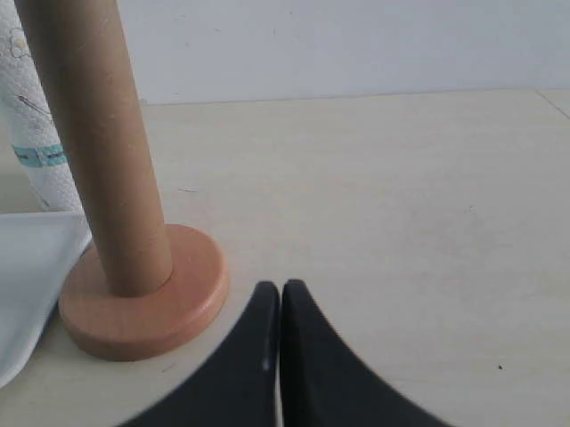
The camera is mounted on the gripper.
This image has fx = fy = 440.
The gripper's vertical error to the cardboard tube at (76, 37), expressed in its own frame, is 68 mm up.
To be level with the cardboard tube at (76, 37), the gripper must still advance 138 mm.
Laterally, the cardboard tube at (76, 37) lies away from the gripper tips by 103 mm to the left.
